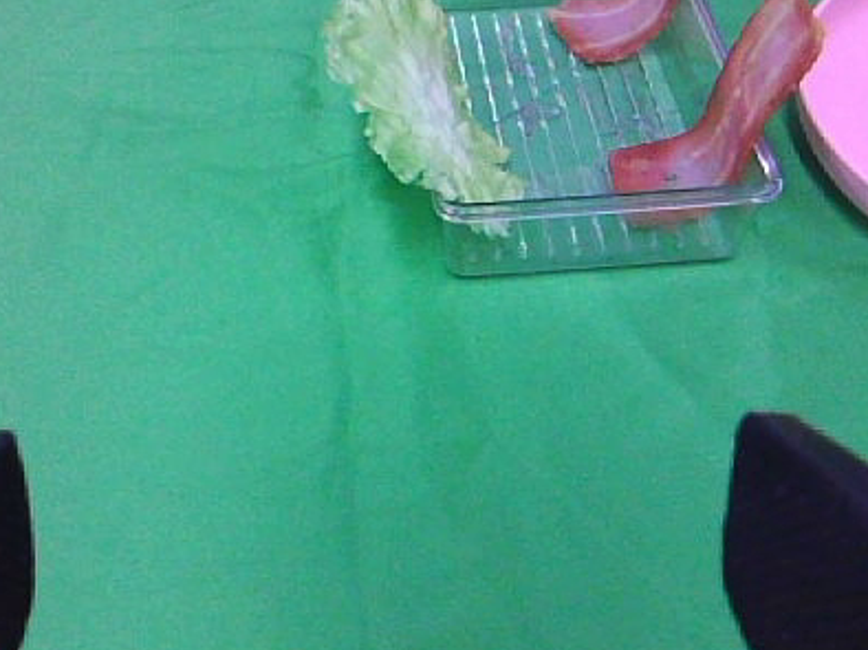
how far is the bacon strip @ (604, 29) off the gripper centerline, left or right? Use inches. Roughly is fine. right: 5
How much approach distance remains between the fingertips and the bacon strip @ (604, 29)? Use inches. Roughly is fine. Leave out the unit. 17
Is the lettuce right of the gripper or left of it? right
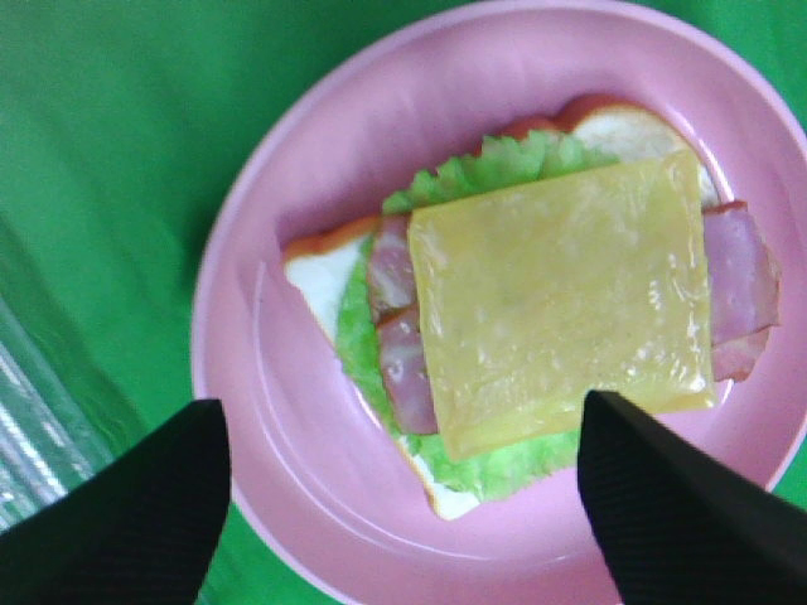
how far is the pink plate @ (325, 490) off the gripper centerline, left or right? Use inches. Roughly is fine. left: 1
How much approach distance remains between the fingertips and the pink plate? Use inches. Roughly is fine. Leave out the unit. 3
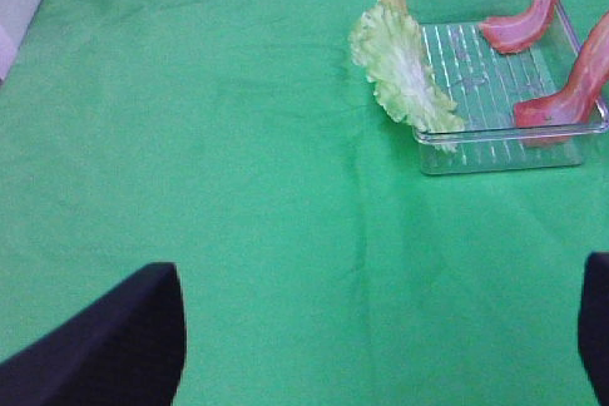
how far is the bacon strip @ (608, 45) off the gripper centerline, left or right? Use inches. Roughly is fine. right: 6
How much approach distance remains between the fingertips and the bacon strip @ (608, 45)? Use inches. Roughly is fine. Leave out the unit. 12
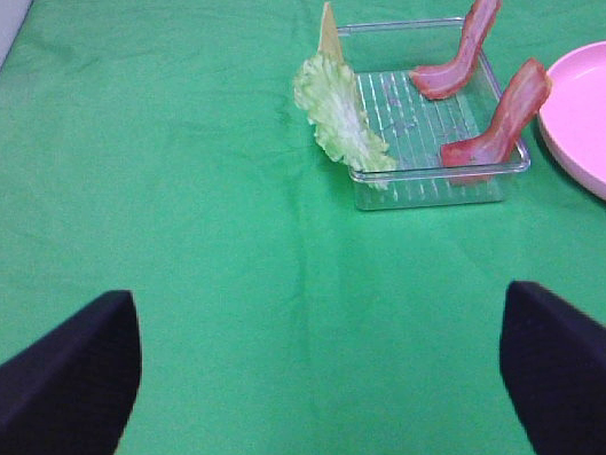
How much approach distance remains between the fingertips and the lettuce? Use inches. Roughly is fine. Leave out the unit. 13
